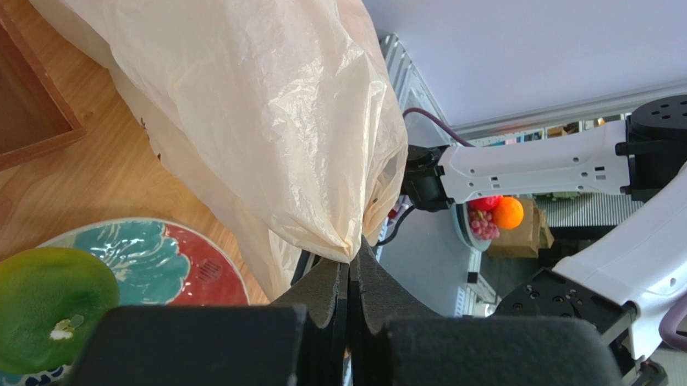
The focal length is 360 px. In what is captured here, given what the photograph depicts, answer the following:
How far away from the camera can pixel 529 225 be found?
3.222 m

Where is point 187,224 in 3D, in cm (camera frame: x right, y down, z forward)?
(-15.1, 3.0, 34.7)

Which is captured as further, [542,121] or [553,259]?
[553,259]

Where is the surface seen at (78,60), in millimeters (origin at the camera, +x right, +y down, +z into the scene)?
(-212, -107, 290)

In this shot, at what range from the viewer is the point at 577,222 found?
3936 mm

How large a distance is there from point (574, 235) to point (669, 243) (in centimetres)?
457.9

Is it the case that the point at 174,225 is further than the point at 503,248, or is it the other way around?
the point at 503,248

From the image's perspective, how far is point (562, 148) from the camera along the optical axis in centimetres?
36.6

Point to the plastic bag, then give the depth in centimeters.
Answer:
[267,103], 12.3 centimeters

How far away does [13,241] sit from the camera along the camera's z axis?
25.0 cm

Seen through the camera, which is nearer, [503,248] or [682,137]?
[682,137]

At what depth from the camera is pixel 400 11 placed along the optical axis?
652 mm

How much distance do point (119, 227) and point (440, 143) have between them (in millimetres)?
696

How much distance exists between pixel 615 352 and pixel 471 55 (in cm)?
60.5

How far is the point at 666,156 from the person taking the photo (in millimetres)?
305

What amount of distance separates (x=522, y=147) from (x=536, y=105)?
0.417m

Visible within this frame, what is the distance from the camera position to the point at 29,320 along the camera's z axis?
195mm

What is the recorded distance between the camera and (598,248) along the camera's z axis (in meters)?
0.241
